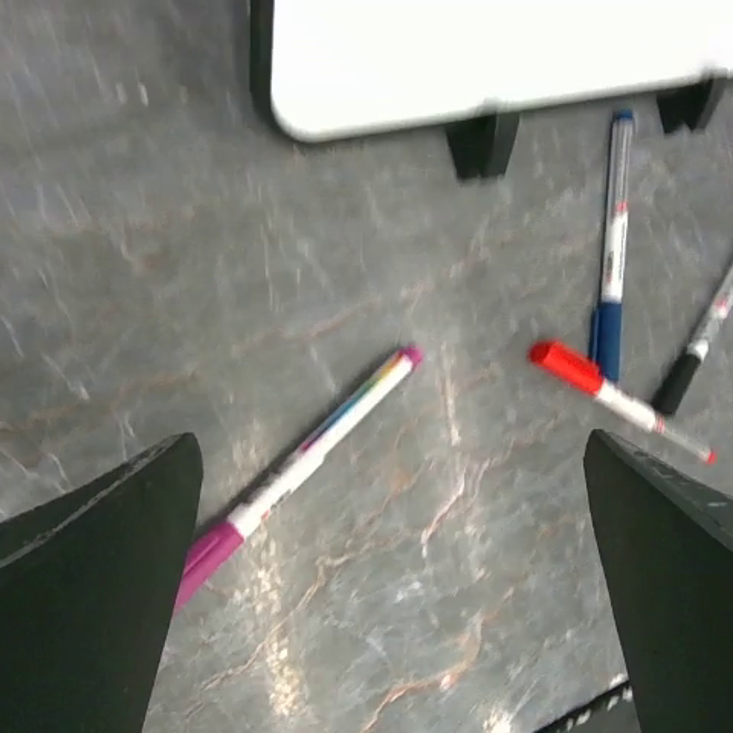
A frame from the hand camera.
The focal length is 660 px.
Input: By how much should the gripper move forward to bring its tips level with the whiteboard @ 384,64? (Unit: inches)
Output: The whiteboard @ 384,64: 5.7 inches.
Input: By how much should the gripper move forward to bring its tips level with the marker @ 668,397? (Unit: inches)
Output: The marker @ 668,397: 5.2 inches.
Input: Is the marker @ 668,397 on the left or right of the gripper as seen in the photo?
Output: I'd say right.
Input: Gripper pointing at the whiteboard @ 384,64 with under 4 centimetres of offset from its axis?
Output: Yes
